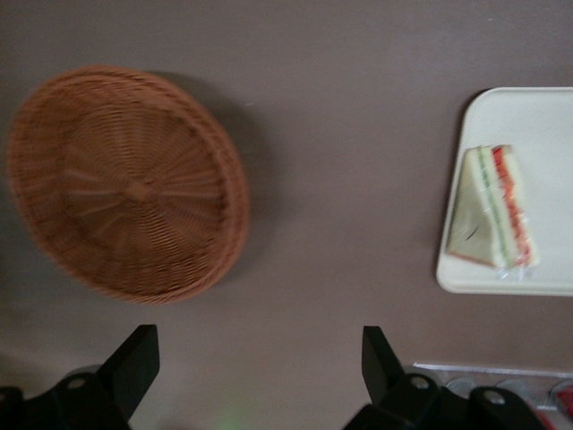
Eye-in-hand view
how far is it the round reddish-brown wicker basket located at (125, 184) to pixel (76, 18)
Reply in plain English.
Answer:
Measured point to point, the round reddish-brown wicker basket located at (125, 184) and pixel (76, 18) are 19.1 cm apart.
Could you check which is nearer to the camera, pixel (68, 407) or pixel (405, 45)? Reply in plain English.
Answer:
For pixel (68, 407) versus pixel (405, 45), closer to the camera is pixel (68, 407).
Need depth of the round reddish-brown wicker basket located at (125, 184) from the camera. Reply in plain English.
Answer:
The estimated depth of the round reddish-brown wicker basket located at (125, 184) from the camera is 44.5 cm.
